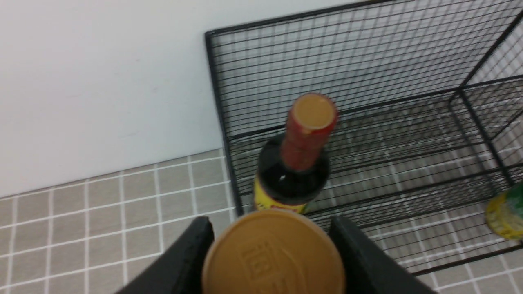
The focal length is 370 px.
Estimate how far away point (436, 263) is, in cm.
48.6
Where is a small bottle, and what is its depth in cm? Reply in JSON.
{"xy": [504, 212], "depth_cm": 43.3}
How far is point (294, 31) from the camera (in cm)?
37.8
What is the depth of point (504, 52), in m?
0.53
